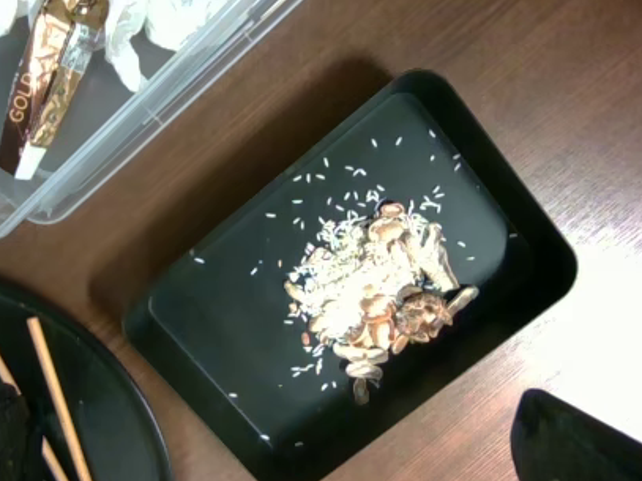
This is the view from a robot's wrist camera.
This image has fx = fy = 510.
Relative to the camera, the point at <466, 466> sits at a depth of 42.6 cm.
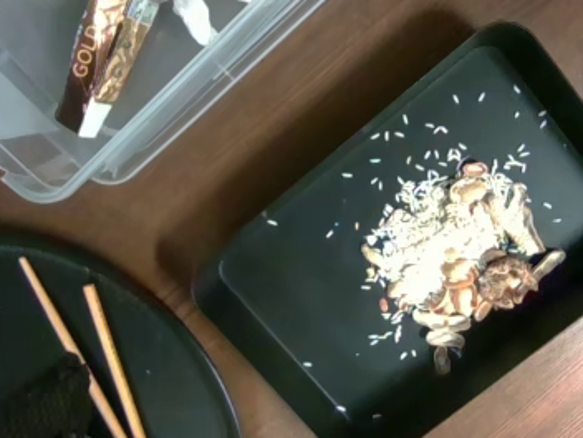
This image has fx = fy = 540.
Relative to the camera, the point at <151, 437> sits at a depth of 42.5 cm.
